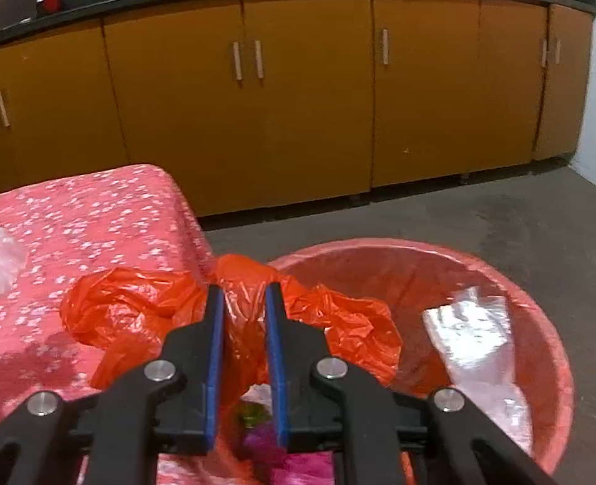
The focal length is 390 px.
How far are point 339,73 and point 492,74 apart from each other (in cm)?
59.7

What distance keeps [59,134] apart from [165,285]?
105.4 centimetres

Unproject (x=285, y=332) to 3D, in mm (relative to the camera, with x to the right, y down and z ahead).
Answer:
(-3, 24, 99)

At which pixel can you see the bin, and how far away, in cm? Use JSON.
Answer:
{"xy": [552, 356], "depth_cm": 23.4}

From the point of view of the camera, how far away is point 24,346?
0.801ft

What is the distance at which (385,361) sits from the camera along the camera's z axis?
0.437 ft

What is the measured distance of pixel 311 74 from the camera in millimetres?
1017

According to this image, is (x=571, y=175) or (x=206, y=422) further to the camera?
(x=571, y=175)

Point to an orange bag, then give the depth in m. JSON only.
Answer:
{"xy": [133, 314], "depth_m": 0.126}

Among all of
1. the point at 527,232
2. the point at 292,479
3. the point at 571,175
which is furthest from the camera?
the point at 571,175

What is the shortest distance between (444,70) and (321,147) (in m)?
0.492

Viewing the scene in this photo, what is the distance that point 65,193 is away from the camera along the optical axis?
0.449 meters

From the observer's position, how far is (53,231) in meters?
0.380

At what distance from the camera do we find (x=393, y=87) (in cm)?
109.7

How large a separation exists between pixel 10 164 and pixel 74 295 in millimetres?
1138

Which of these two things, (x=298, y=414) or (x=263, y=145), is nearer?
(x=298, y=414)

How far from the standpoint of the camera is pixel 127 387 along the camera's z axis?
71 mm

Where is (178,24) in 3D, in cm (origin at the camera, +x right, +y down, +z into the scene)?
(-29.8, -56.3, 84.5)

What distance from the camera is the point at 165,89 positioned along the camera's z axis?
0.935 meters
